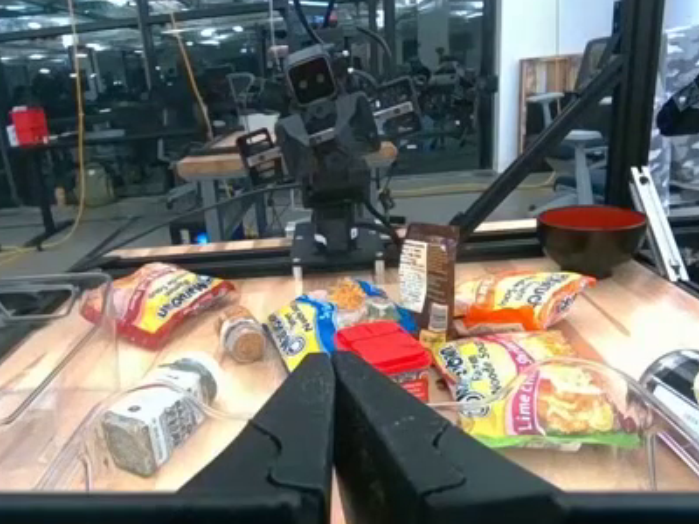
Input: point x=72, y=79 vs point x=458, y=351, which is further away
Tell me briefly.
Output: When point x=72, y=79 and point x=458, y=351 are compared by camera distance, the farther is point x=72, y=79.
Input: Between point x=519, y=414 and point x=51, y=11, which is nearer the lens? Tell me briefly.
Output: Measured from the camera, the closer of point x=51, y=11 and point x=519, y=414 is point x=519, y=414.
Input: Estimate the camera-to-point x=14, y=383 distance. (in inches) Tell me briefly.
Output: The distance between the lens and point x=14, y=383 is 20.0 inches.
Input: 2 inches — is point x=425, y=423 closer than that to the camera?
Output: no
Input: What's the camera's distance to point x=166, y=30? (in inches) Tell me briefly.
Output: Along the camera's viewing axis, point x=166, y=30 is 171.5 inches out.
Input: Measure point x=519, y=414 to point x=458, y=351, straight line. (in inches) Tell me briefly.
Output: Measured point to point, point x=519, y=414 and point x=458, y=351 are 3.2 inches apart.
